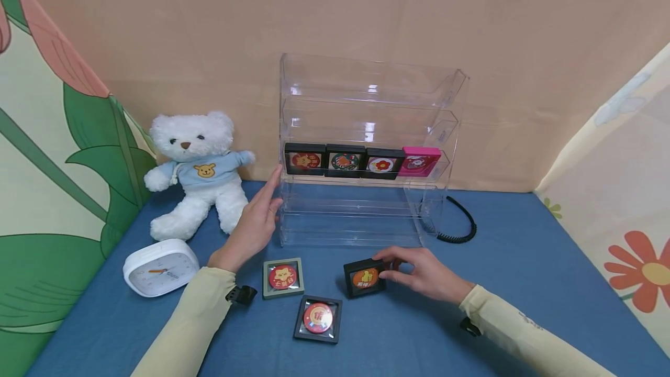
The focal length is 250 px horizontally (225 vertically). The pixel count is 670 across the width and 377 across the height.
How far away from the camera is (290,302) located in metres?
0.440

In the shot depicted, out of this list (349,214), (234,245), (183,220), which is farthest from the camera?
(349,214)

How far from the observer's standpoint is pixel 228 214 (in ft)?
1.633

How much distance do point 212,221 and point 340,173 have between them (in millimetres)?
300

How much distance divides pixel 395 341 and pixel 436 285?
5.08 inches

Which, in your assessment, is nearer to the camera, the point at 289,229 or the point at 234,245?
the point at 234,245

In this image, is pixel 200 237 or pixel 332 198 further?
pixel 332 198

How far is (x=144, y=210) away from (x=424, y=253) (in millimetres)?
589

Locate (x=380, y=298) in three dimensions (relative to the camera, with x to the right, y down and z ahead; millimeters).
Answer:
(75, 224, 455)

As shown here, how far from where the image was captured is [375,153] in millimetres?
438

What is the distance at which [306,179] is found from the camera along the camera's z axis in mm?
629

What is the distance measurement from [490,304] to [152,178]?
0.638m

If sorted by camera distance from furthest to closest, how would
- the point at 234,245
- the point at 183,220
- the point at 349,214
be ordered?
1. the point at 349,214
2. the point at 183,220
3. the point at 234,245

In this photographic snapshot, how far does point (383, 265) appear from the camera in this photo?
1.483ft

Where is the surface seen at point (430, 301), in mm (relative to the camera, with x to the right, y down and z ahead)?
(168, 233, 461)

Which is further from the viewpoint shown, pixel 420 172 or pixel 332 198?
pixel 332 198

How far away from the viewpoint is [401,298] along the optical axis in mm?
460

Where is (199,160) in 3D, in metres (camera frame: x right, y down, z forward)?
(-0.285, -0.063, 0.507)

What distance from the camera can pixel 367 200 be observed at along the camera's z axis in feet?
2.076

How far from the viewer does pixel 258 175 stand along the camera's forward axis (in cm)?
62.5

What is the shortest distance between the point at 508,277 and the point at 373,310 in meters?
0.285

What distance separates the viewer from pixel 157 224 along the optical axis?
46.1 centimetres

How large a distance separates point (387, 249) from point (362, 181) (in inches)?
11.23
